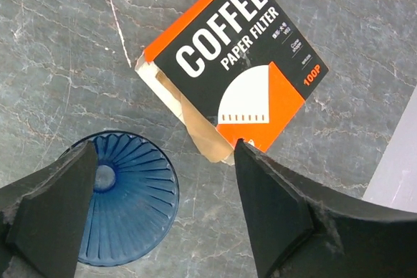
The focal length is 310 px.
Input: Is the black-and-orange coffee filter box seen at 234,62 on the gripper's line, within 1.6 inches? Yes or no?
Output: no
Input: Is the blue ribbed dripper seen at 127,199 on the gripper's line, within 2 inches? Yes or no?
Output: no
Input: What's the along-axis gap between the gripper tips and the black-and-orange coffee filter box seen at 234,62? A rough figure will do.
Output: ~5 inches
